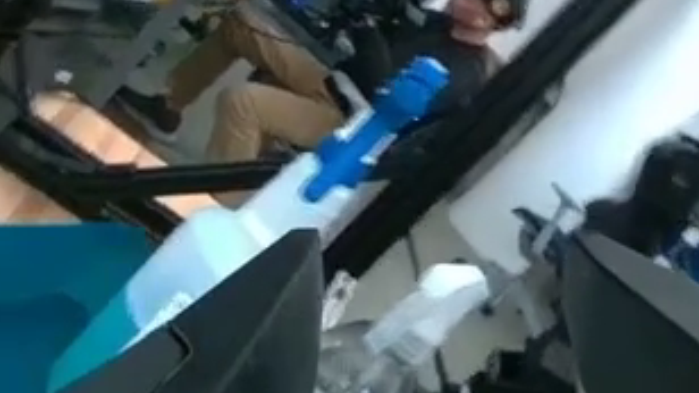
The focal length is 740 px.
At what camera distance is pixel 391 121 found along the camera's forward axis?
0.395 metres

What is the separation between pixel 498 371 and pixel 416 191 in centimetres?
25.3

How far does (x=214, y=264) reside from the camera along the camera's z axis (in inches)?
16.68

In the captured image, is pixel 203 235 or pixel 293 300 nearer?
pixel 293 300

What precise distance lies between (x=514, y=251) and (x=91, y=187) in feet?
13.067

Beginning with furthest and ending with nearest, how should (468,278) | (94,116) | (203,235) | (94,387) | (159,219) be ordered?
(94,116) → (159,219) → (203,235) → (468,278) → (94,387)

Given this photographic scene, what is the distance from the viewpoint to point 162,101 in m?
2.901

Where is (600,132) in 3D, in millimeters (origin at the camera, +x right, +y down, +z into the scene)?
(1515, -386, 4350)

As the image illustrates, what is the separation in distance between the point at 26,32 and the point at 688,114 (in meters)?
4.304

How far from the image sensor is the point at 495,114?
0.618 meters

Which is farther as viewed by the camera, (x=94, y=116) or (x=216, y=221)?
(x=94, y=116)

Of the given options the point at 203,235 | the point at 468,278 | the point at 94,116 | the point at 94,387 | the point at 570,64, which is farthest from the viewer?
the point at 94,116

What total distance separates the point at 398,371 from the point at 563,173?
4.197 meters

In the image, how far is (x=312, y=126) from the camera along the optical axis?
7.047 feet

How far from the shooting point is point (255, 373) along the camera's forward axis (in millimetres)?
70

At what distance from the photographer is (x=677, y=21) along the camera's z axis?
4.183 metres

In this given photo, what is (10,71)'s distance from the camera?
24.03 inches

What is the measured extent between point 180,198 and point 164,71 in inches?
91.77

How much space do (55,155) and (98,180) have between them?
0.145 feet

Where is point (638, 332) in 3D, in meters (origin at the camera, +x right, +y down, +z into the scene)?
(0.032, 0.015, 0.082)

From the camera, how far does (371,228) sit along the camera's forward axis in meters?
0.664

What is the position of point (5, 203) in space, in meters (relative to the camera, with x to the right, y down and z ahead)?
(-0.272, 0.004, 0.597)

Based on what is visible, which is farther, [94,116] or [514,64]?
[94,116]
